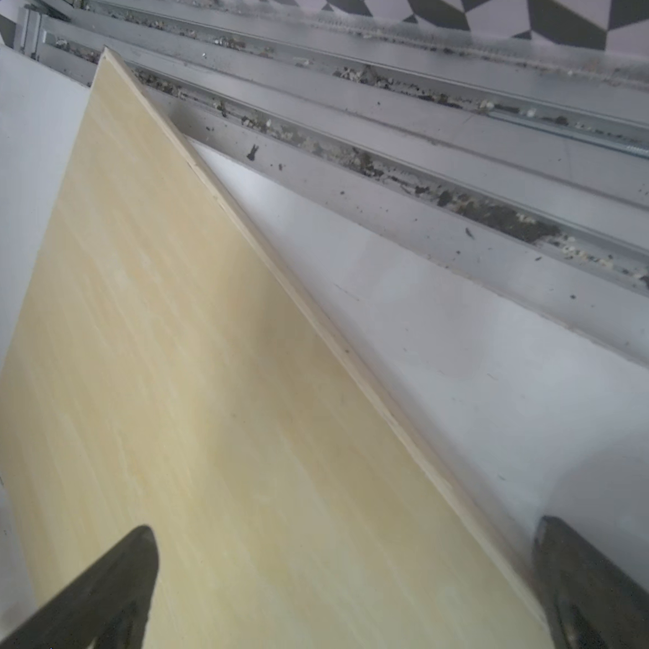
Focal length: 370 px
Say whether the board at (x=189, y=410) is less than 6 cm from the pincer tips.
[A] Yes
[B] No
B

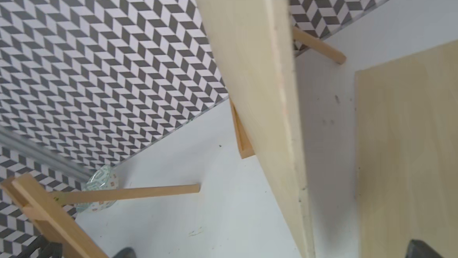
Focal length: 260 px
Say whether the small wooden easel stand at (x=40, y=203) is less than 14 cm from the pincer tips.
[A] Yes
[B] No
B

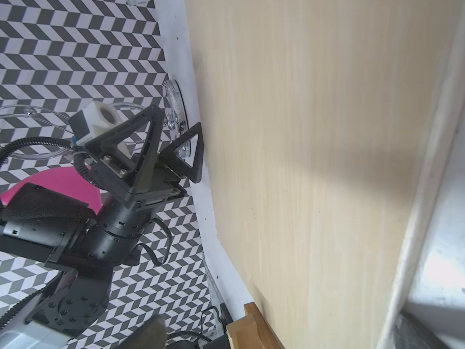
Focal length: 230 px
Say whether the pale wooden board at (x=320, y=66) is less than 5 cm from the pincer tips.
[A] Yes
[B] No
B

